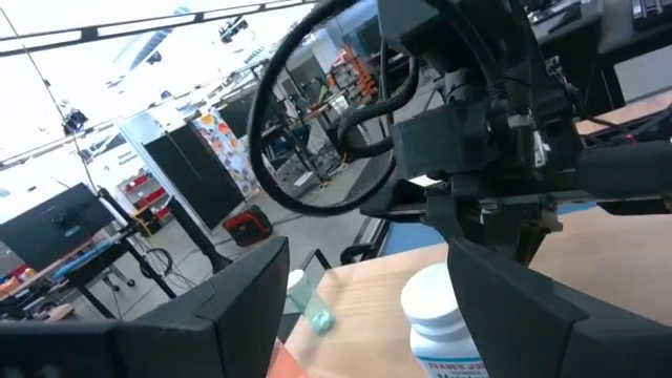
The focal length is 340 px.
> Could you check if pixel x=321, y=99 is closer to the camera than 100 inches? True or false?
false
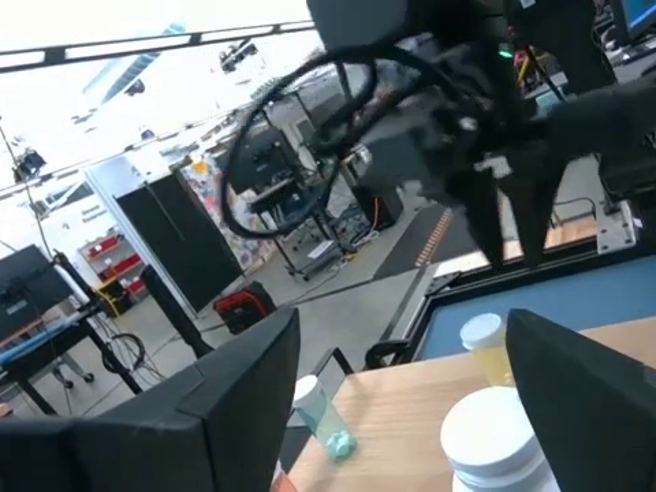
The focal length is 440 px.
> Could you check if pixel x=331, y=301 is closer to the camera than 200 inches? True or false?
true
